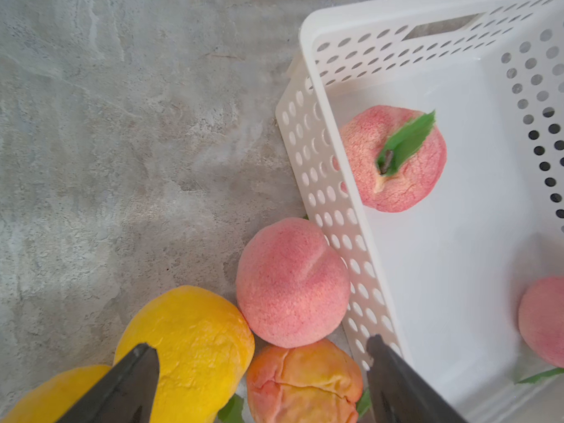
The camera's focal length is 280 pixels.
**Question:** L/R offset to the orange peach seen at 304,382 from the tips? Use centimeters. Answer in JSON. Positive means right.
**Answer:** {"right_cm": 2.2}

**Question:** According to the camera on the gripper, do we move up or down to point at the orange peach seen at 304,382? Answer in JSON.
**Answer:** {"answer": "down"}

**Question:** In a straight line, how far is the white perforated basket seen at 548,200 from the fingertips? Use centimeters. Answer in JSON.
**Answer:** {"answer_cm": 31.0}

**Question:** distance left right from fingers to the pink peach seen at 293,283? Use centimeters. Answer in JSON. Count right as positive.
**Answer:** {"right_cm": 1.4}

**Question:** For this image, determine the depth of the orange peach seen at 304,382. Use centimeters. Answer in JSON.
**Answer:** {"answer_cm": 15.6}

